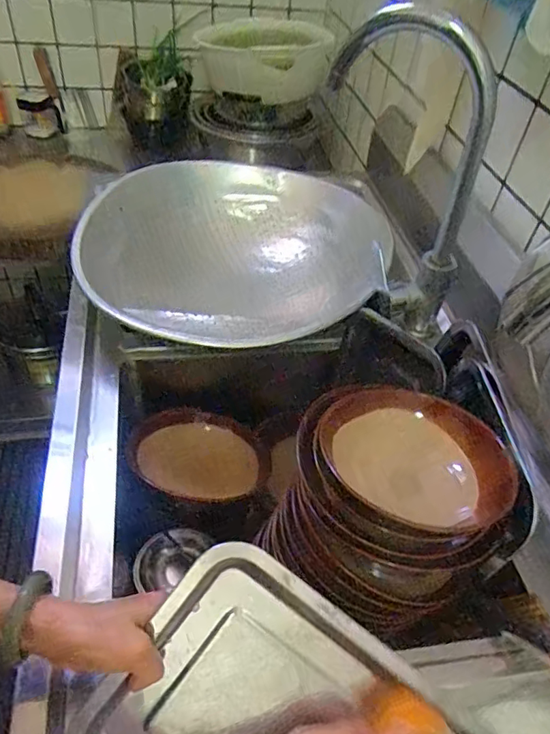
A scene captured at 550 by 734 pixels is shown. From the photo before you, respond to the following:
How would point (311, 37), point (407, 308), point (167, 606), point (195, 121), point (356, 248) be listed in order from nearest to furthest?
point (167, 606) < point (407, 308) < point (356, 248) < point (311, 37) < point (195, 121)

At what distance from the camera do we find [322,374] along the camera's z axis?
757 mm

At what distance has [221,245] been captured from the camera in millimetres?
1043

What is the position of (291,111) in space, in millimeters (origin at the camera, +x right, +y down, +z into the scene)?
(37, -612, 1328)

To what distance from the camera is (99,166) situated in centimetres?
129.1

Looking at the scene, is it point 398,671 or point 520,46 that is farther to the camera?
point 520,46

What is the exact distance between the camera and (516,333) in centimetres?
33.9

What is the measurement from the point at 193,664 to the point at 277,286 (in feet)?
2.28

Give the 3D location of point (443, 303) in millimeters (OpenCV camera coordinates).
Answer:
(233, -85, 753)

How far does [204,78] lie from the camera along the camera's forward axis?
53.52 inches

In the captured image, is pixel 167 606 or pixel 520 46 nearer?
pixel 167 606

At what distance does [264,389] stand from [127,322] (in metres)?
0.23

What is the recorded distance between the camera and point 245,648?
402 millimetres

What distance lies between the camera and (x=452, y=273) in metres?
0.71

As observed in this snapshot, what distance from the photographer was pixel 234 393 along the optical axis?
77.0 centimetres

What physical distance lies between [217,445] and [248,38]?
107.4cm

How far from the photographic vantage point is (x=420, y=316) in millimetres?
763

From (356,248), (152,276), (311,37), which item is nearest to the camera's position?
(356,248)

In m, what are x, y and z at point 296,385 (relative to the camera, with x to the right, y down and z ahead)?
(0.031, 0.028, 0.768)

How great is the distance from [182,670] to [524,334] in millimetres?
345

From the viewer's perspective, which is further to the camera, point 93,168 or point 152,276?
point 93,168

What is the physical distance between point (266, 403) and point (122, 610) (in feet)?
1.44

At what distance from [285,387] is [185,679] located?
0.44 meters
